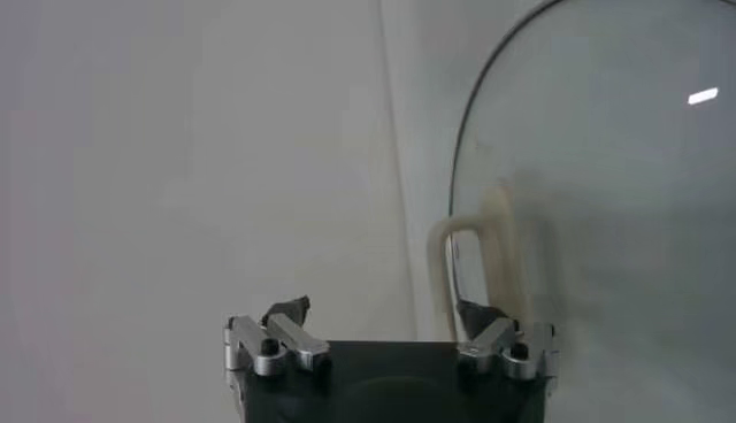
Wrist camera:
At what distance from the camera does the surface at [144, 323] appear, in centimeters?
Close to 51.5 centimeters.
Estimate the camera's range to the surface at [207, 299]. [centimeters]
About 52.5 centimeters.
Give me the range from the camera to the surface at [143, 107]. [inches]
Close to 20.3 inches.
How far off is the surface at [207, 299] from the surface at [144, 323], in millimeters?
Best guess: 89 millimeters.
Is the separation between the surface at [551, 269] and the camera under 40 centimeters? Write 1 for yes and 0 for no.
1
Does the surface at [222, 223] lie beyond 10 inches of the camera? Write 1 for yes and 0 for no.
1
